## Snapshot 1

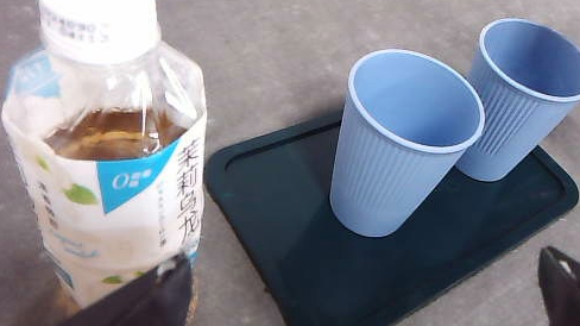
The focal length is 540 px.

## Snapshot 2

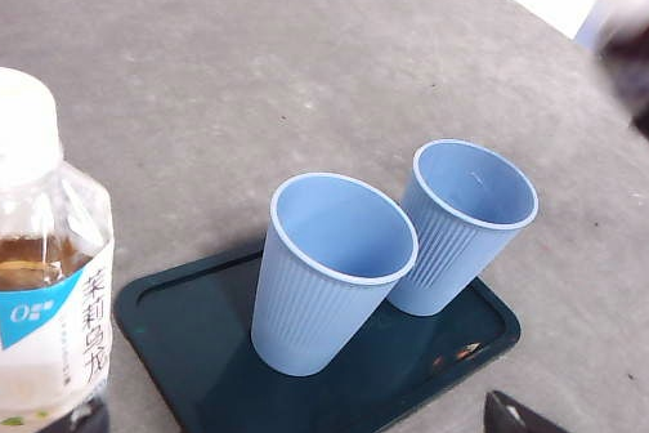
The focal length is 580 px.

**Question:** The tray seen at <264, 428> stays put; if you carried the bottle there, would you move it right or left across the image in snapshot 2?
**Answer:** right

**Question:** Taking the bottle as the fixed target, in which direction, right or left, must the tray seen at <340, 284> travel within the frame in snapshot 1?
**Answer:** left

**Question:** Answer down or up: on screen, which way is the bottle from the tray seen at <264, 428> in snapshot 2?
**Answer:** up

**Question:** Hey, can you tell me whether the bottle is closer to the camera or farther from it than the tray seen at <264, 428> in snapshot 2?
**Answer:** closer

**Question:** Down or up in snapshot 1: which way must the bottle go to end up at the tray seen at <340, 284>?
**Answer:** down

